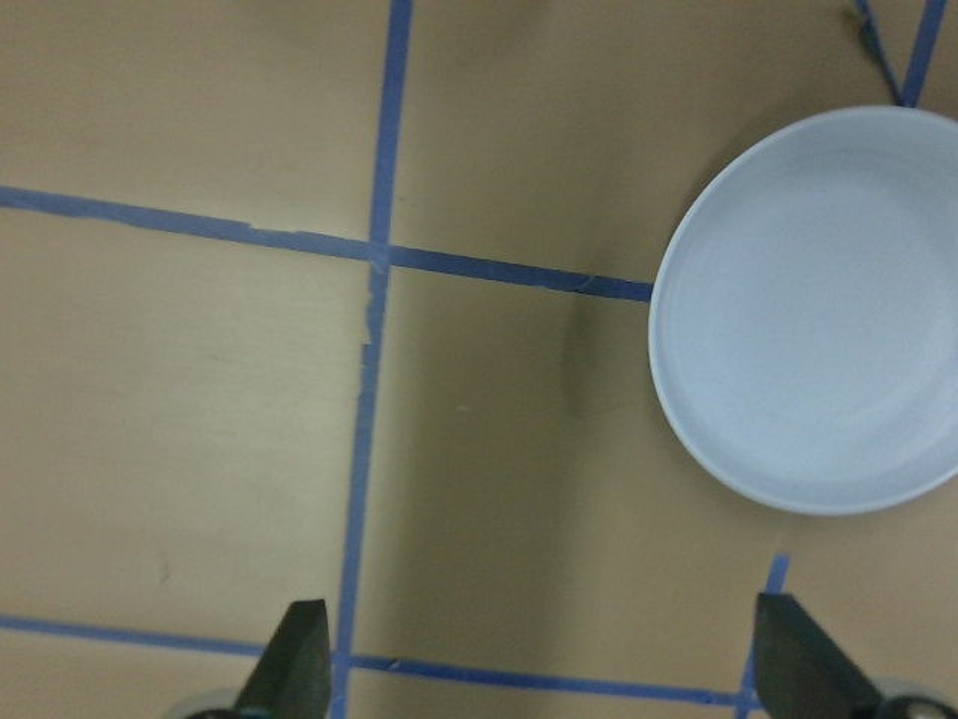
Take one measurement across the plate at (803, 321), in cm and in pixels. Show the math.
Physical size ≈ 19.5 cm
Edge pixels: (803, 120), (803, 513)
Size in pixels = 513 − 120 = 393 px
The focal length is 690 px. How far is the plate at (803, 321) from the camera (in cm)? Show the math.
Depth = focal length × physical size ÷ size in pixels = 690 × 19.5 ÷ 393 = 34.2 cm
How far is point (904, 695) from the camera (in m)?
0.42
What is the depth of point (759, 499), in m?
0.36
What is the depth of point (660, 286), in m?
0.33
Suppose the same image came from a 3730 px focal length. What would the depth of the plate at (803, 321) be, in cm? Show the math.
Depth = focal length × physical size ÷ size in pixels = 3730 × 19.5 ÷ 393 = 185.1 cm
